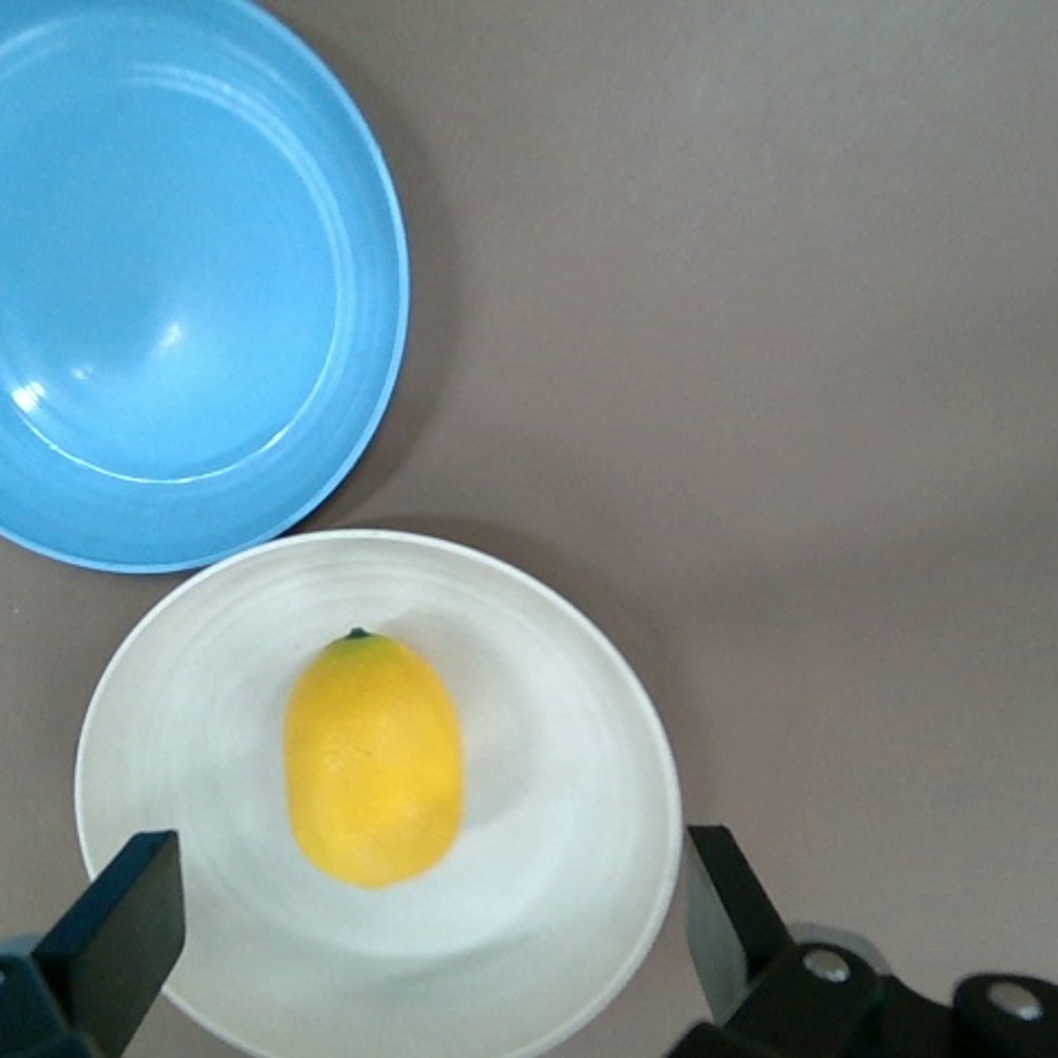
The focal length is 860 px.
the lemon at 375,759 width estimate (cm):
5.6
